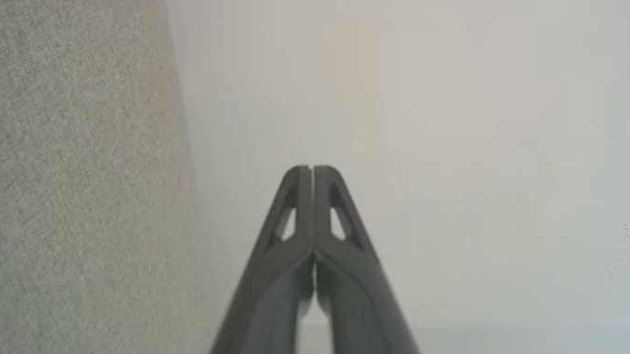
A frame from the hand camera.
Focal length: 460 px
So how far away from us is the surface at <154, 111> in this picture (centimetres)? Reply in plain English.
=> From where the picture was taken, the surface at <154, 111> is about 34 centimeters away.
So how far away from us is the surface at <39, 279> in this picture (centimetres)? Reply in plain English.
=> From where the picture was taken, the surface at <39, 279> is about 21 centimeters away.
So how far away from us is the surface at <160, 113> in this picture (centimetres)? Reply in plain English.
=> From where the picture was taken, the surface at <160, 113> is about 35 centimeters away.
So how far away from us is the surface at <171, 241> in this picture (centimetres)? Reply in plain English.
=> From where the picture was taken, the surface at <171, 241> is about 38 centimeters away.
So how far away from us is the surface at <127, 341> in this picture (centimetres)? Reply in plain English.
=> From where the picture was taken, the surface at <127, 341> is about 31 centimeters away.
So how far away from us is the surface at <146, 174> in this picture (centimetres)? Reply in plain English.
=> From where the picture was taken, the surface at <146, 174> is about 32 centimeters away.
